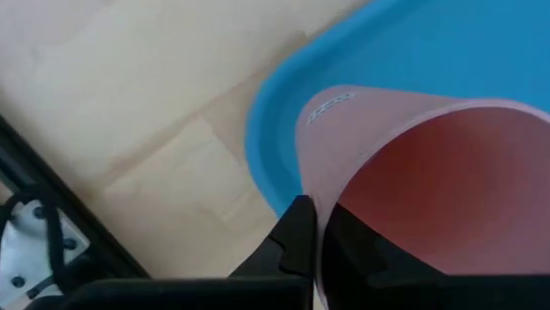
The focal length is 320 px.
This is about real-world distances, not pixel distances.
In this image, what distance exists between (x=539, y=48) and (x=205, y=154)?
242 mm

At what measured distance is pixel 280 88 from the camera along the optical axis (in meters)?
0.200

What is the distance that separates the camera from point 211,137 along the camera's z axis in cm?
22.5

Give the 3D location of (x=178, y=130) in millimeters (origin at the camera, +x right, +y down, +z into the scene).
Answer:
(-66, -17, 222)

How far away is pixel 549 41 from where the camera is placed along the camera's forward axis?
21.5 centimetres

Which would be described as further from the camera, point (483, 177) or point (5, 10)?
point (5, 10)

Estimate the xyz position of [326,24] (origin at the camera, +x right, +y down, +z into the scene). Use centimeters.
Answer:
(3.4, -8.5, 20.8)

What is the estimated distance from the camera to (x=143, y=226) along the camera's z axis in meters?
0.241

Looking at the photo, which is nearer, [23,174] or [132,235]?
[23,174]

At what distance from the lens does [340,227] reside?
3.17 inches

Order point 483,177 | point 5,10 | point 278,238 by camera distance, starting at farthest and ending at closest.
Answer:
point 5,10
point 483,177
point 278,238

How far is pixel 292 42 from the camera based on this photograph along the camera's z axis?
21.0 cm

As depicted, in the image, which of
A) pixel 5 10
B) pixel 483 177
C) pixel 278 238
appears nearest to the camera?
pixel 278 238

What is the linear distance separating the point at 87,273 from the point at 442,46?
28.5 centimetres

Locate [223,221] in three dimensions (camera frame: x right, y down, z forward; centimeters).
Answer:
(-3.9, 4.9, 24.2)

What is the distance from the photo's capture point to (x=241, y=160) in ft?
0.755

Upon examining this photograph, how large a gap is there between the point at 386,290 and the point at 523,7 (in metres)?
0.248

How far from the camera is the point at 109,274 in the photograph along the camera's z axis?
227 millimetres

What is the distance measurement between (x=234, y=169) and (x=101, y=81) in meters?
0.105

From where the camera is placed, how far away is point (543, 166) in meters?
0.106

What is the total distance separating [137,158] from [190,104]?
5.4 centimetres

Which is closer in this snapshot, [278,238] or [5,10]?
[278,238]

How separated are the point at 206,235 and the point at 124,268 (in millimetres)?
63
